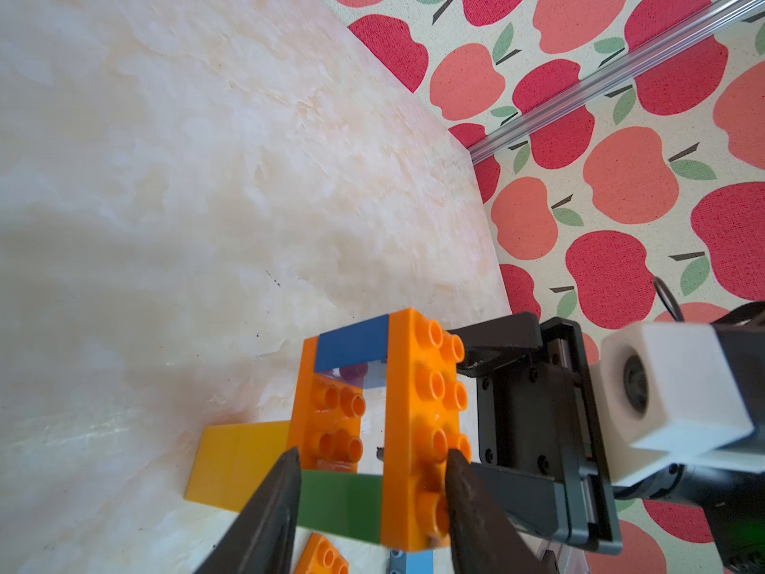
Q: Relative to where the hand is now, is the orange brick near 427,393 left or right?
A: Right
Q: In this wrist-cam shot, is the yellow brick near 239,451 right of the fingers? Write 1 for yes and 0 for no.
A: 0
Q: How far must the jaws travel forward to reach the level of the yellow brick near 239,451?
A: Roughly 3.4 cm
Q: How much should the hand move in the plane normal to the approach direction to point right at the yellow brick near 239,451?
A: 5.9 cm left, 4.0 cm down
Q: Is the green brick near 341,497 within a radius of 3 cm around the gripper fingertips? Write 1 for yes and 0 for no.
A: 1
